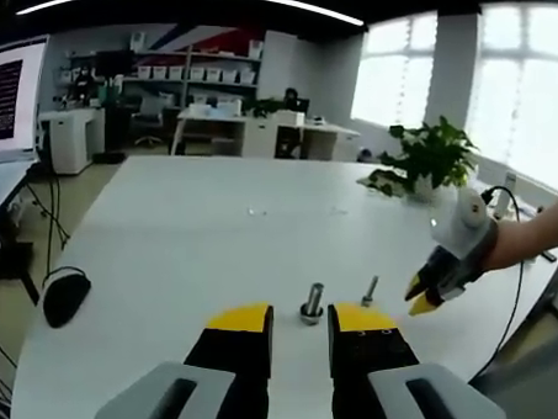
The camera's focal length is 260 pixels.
Which is closer to the camera if you compare the surface at (260, 274) and the surface at (517, 162)?

the surface at (260, 274)

How far are the surface at (517, 162) and the surface at (483, 97) from each other in metres?

0.78 metres

How far is the surface at (173, 333) from where the picture was taken in metres?

0.31 metres

What's the z-distance of the surface at (483, 97) from the camera in metres?

1.89 metres

Distance from the surface at (173, 333) to the surface at (171, 274) in metres?

0.13 metres

Which is the closer of the two, the surface at (171, 274) or the surface at (81, 165)?

the surface at (171, 274)

Is the surface at (159, 52) nearer than 3 metres to the camera or not? Yes or no?

no

If I drew a straight line from the surface at (260, 274) to the surface at (159, 52), how long would it be in metres?

5.84 metres

